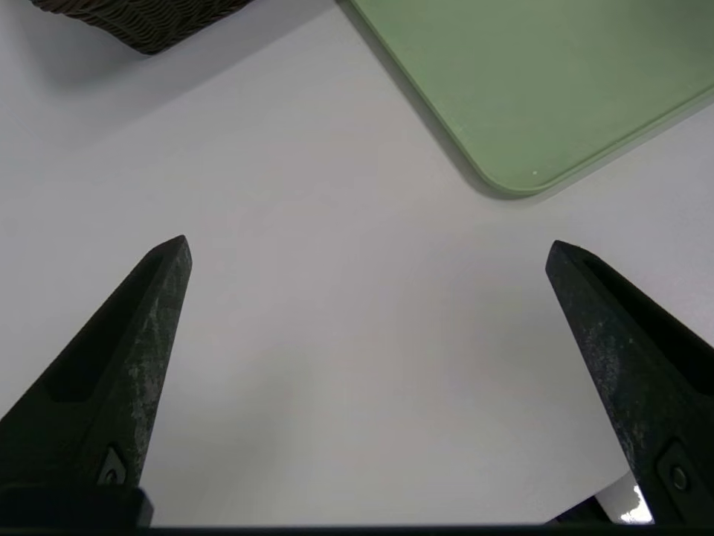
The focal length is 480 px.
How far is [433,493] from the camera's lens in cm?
28.5

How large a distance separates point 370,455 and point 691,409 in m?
0.241

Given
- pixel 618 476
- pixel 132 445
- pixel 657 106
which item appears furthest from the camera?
pixel 657 106

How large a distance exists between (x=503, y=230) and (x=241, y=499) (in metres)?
0.242

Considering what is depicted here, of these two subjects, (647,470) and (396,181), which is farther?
(396,181)

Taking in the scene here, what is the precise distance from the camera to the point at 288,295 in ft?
1.073

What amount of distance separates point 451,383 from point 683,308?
0.148 metres

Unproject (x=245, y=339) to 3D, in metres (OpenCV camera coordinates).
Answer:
(-0.076, 0.048, 0.322)

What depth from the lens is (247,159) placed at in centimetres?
36.0

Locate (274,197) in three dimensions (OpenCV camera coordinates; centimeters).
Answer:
(-6.1, -5.1, 34.9)

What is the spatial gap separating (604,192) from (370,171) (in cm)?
15.7

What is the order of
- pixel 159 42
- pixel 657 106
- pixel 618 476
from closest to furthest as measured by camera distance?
pixel 618 476 → pixel 657 106 → pixel 159 42

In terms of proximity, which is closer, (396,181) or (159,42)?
(396,181)

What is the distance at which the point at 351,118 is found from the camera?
36.0cm

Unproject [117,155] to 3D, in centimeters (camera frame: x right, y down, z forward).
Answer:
(-19.2, -9.0, 37.3)

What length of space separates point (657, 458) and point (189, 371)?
0.290 m

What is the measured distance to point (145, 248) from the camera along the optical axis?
0.348 metres

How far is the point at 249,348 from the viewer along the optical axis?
0.320 metres

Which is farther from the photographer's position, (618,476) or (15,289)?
(15,289)

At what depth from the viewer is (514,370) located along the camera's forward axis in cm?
30.0

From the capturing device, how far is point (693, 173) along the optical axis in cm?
32.3

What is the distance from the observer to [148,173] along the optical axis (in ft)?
1.200

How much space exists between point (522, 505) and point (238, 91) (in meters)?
0.351
